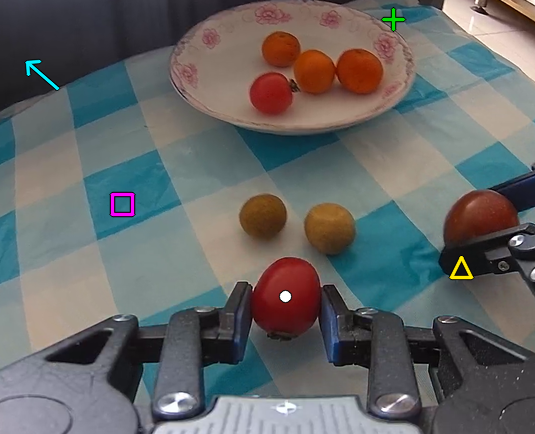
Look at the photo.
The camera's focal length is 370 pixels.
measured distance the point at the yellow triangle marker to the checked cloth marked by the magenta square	19.3cm.
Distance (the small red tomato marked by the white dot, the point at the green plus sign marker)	31.9cm.
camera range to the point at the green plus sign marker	32.4cm.
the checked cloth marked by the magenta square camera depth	21.7cm.
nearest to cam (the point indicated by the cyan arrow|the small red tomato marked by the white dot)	The small red tomato marked by the white dot.
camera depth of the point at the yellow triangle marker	15.9cm.
